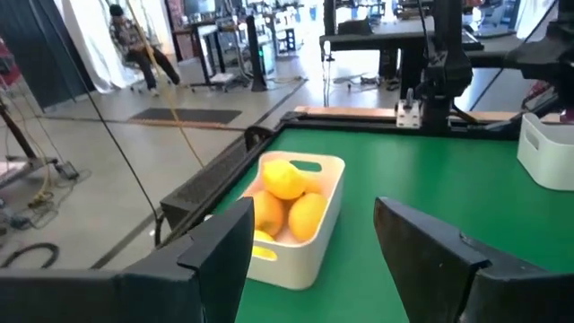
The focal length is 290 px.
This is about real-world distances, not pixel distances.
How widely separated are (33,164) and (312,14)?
442.4 cm

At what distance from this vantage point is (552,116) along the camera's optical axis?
2.091 ft

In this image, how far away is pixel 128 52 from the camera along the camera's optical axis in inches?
166.51

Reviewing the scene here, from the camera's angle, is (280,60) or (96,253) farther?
(280,60)

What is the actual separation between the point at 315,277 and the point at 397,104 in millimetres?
606

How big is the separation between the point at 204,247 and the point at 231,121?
3113 millimetres

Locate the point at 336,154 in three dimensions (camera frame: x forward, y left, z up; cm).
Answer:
(61.8, -10.1, 2.0)

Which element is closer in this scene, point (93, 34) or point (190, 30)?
point (190, 30)

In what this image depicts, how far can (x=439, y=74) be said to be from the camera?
57.3 centimetres

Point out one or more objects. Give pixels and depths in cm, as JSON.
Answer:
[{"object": "fruits", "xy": [286, 178], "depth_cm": 40.1}]

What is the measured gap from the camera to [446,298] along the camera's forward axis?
6.7 centimetres

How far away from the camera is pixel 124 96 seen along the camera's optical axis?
4.543m

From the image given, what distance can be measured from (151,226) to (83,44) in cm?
394.1

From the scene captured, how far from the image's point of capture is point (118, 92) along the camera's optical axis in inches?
187.00

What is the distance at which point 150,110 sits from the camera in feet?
12.323

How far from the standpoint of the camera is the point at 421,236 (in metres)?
0.076

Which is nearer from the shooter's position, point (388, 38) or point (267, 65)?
point (388, 38)

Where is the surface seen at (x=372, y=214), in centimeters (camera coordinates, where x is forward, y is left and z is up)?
(44.8, -12.8, -7.8)
